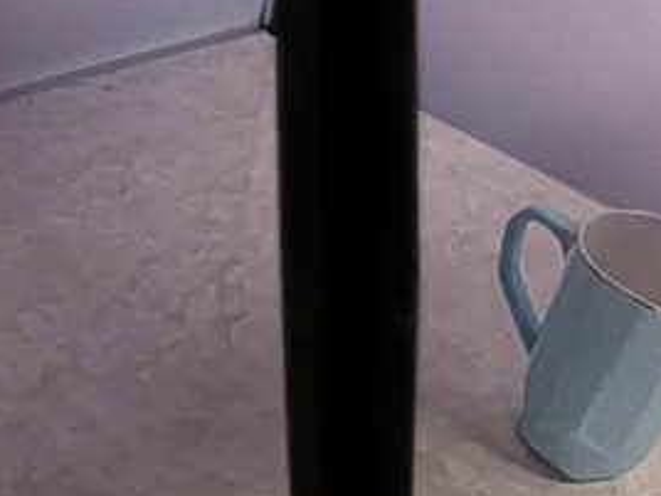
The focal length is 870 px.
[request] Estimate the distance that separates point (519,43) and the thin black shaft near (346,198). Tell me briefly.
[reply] Close to 70.7 centimeters.
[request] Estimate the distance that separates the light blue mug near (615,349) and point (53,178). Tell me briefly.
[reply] Close to 34.4 centimeters.
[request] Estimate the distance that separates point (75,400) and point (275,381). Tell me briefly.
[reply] Close to 9.6 centimeters.
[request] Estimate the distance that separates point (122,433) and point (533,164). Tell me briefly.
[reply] Close to 49.5 centimeters.
